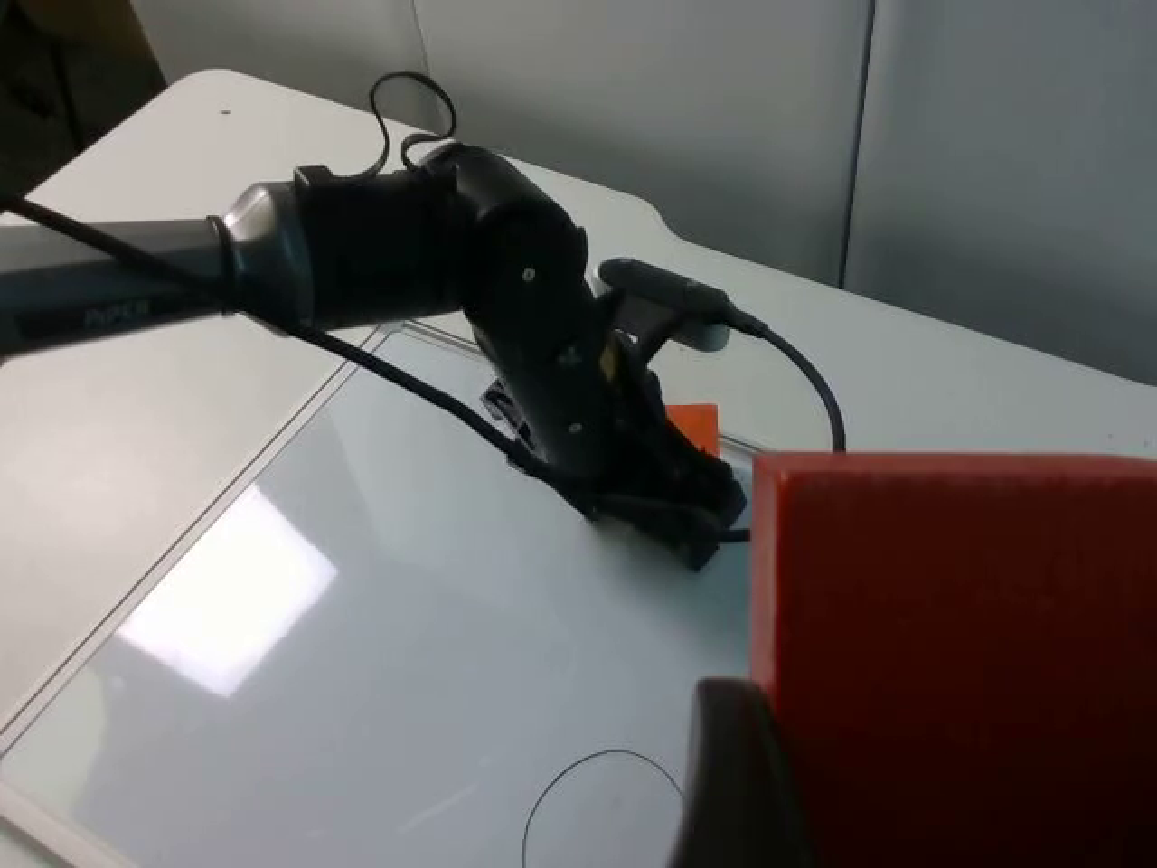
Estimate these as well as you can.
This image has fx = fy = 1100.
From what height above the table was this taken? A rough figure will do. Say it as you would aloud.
fifty-three centimetres
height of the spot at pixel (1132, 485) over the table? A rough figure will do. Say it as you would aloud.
forty-five centimetres
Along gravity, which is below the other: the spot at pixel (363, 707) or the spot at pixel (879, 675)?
the spot at pixel (363, 707)
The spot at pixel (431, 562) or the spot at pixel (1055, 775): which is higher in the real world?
the spot at pixel (1055, 775)
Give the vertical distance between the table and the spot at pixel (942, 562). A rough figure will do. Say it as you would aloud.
forty-four centimetres
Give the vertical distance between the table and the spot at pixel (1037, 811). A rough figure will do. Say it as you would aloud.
forty-three centimetres
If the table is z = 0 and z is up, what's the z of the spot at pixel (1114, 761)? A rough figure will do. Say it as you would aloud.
forty-three centimetres
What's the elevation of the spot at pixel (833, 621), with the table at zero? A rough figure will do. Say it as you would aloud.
forty-four centimetres
